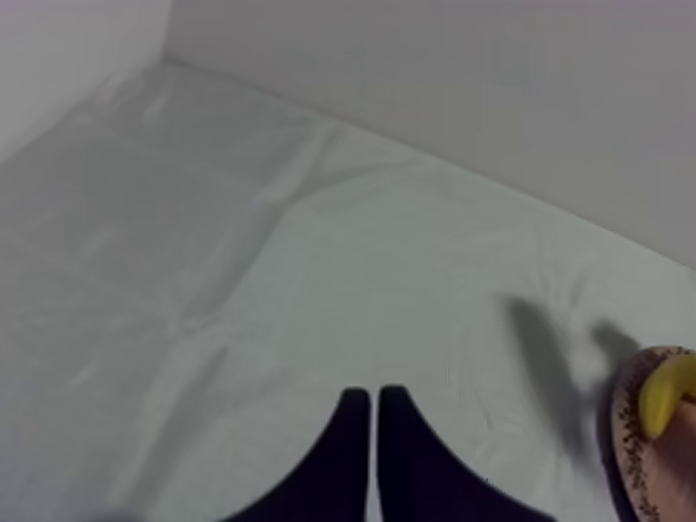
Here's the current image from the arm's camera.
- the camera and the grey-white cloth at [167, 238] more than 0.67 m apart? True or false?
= False
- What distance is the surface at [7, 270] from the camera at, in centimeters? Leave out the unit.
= 35.5
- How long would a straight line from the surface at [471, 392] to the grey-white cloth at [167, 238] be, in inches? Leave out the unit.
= 10.3
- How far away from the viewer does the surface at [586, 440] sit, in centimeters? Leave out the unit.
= 36.7
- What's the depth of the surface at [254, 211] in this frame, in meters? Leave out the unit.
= 0.483
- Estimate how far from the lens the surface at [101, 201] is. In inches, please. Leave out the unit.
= 17.3
